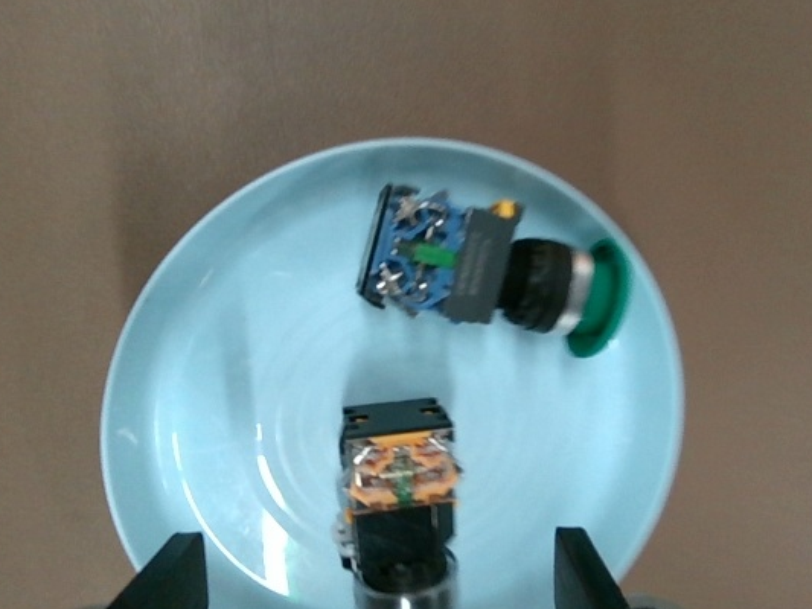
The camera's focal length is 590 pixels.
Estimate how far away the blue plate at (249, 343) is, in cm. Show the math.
True size: about 18.2 cm
Edges: (104, 408), (681, 408)
Apparent size = 681 - 104 = 577 px
Depth = focal length * true size / apparent size = 590 * 18.2 / 577 = 18.6 cm
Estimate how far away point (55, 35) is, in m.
0.167
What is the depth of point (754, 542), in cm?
24.1
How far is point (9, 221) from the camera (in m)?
0.172
